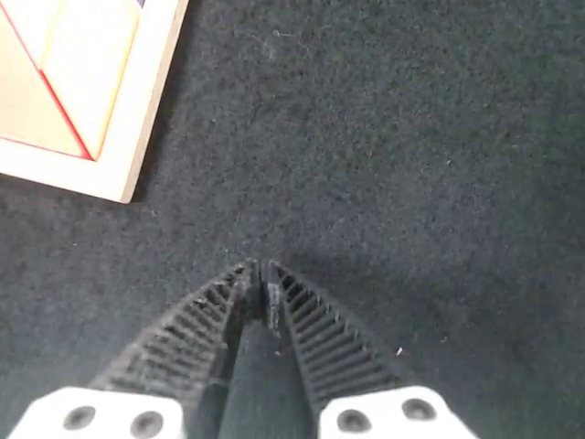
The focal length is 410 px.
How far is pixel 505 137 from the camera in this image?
145 mm

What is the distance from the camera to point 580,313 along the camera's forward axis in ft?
0.47

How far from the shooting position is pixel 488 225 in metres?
0.14

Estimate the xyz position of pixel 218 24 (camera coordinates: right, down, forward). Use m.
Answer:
(-0.024, -0.065, 0.144)

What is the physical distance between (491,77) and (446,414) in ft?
0.39

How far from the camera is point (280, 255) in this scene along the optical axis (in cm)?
14.3

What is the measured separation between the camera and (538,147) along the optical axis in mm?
146

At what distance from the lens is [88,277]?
0.467ft

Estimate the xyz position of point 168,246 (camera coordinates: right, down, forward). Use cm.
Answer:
(-4.1, 1.1, 14.3)

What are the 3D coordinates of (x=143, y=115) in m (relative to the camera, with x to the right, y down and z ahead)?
(-0.048, -0.033, 0.139)

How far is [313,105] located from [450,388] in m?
0.11

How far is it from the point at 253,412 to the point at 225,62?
0.12 meters

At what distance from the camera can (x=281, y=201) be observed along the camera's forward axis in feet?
0.46

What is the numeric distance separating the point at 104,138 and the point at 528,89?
0.481 feet

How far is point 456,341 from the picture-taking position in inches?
5.61

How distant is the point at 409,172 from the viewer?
0.14 m

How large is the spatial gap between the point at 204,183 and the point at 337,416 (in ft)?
0.29

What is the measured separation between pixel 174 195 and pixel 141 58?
0.05 meters
